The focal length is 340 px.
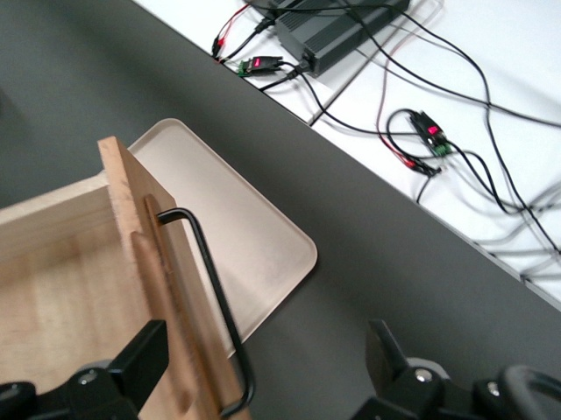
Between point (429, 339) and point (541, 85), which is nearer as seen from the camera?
point (429, 339)

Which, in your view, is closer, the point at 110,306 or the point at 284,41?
the point at 110,306

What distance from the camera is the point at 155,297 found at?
0.18 m

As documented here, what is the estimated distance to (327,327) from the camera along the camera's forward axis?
0.51 metres

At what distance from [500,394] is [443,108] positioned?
1.998ft

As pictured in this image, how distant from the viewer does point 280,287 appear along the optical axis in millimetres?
529

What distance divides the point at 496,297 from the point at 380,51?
1.572ft

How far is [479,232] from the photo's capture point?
53.7 cm

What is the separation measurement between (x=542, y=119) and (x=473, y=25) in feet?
0.74

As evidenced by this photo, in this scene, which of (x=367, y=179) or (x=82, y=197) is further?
(x=367, y=179)

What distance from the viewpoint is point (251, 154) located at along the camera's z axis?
1.958ft

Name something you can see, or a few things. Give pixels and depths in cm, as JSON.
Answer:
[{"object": "tray", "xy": [237, 235], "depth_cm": 55.7}]

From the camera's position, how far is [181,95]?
64.0 cm

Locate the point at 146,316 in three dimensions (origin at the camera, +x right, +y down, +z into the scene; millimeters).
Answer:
(-71, 55, 174)

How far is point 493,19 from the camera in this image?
65.0 centimetres

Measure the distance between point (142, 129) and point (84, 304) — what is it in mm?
425

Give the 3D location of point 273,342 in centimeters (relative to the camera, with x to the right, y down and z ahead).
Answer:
(-1.7, 20.0, 50.8)

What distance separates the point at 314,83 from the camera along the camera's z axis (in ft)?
2.08
